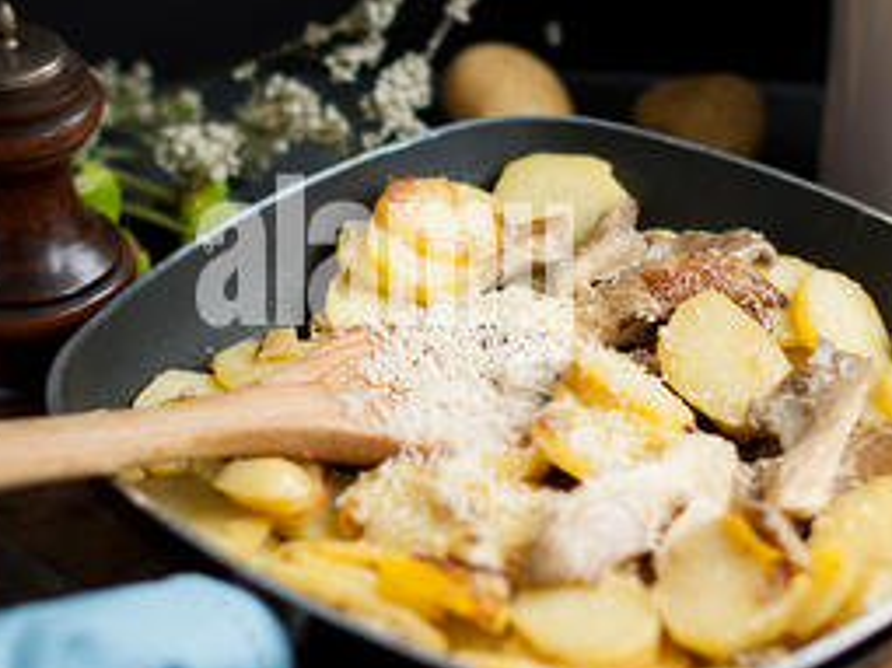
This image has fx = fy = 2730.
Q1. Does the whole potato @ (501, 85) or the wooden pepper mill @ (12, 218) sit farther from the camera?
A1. The whole potato.

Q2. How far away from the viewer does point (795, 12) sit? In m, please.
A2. 1.113 m.

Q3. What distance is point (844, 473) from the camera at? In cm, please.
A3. 79.7 cm.

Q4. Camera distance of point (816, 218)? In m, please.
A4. 0.899 m.

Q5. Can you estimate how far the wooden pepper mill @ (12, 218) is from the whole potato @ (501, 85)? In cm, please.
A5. 25.7 cm.

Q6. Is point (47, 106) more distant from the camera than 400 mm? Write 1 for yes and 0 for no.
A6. 1

